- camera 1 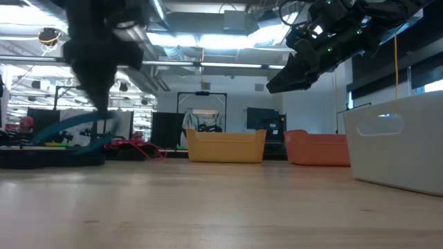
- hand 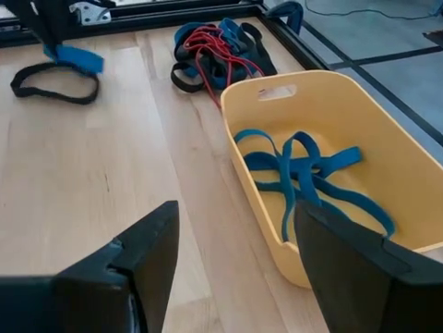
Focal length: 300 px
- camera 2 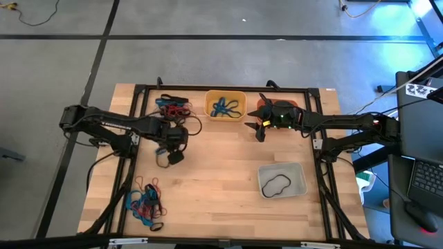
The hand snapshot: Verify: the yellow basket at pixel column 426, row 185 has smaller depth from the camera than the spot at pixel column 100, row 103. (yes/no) Yes
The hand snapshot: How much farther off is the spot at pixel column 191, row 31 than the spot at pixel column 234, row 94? 0.183 m
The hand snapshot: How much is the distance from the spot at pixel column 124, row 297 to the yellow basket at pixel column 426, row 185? 0.271 m
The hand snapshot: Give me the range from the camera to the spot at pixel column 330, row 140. 0.352 m
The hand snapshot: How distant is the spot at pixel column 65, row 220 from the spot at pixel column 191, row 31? 0.359 m
